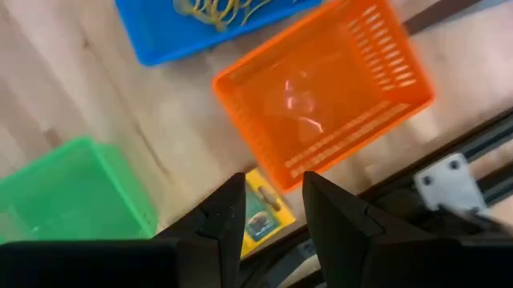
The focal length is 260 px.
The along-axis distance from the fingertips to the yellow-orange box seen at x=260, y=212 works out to 13cm.
